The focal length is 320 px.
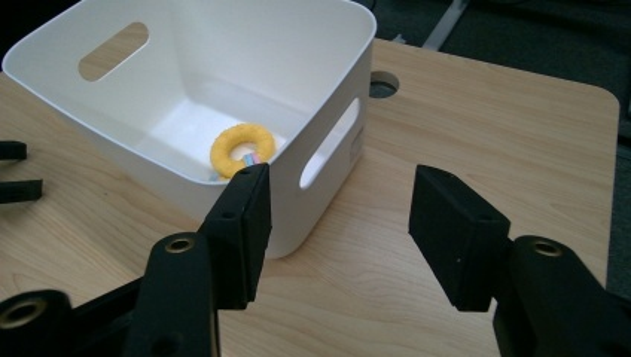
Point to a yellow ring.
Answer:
(241, 146)

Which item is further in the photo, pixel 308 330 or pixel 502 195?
pixel 502 195

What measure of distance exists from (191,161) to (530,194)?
0.348 metres

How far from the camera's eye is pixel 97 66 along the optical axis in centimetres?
47.8

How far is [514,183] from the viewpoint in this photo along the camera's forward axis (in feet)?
1.017

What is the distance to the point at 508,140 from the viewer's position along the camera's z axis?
13.25 inches

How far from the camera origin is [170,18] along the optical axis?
356mm

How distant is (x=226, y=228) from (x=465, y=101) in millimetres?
367

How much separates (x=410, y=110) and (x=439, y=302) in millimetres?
210

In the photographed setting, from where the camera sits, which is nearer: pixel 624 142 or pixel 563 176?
pixel 563 176

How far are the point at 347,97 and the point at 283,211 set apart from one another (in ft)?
0.291

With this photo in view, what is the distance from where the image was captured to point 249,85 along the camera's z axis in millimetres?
400

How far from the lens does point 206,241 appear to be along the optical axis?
0.070 m

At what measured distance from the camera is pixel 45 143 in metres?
0.405

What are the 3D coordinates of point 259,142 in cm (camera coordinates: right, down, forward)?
(-6.0, -3.9, 35.0)

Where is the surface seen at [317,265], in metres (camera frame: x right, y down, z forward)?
(0.002, 0.078, 0.287)

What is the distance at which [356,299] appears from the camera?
0.269 meters

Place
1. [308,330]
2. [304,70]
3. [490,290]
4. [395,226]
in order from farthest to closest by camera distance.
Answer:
1. [304,70]
2. [395,226]
3. [308,330]
4. [490,290]
